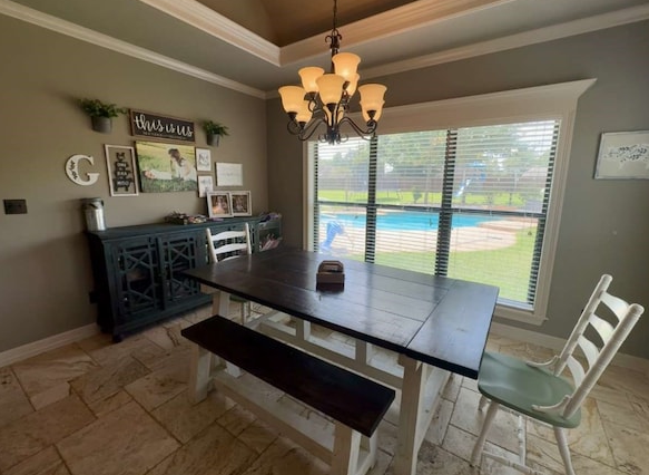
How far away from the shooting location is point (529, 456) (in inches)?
73.8

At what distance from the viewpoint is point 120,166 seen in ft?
9.77

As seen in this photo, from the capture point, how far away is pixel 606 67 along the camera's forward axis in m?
2.36

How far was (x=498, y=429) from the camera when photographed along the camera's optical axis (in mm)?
2043

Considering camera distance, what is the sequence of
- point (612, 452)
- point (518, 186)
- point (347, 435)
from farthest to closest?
point (518, 186), point (612, 452), point (347, 435)

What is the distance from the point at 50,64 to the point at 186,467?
2.92 meters

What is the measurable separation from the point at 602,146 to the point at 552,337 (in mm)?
1557

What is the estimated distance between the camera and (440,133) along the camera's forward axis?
3084 millimetres

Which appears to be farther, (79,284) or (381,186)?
(381,186)

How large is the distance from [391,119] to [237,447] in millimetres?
2904

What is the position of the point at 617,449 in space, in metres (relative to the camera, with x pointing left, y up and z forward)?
(-1.67, -1.21, 1.90)

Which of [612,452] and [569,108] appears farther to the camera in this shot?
[569,108]

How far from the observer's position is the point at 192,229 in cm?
322

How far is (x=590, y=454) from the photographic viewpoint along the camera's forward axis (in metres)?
1.88

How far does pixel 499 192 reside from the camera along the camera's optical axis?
2.89m

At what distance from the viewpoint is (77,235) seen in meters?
2.82

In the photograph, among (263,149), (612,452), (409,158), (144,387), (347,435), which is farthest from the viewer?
(263,149)

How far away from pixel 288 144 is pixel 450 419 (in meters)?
3.24

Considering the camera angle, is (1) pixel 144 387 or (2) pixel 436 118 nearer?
(1) pixel 144 387

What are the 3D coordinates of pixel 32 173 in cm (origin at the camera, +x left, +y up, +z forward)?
(216, 48, 256)

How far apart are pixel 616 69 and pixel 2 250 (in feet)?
15.0

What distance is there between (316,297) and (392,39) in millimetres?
2171

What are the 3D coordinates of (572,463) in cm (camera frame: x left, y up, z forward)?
(-137, -124, 184)
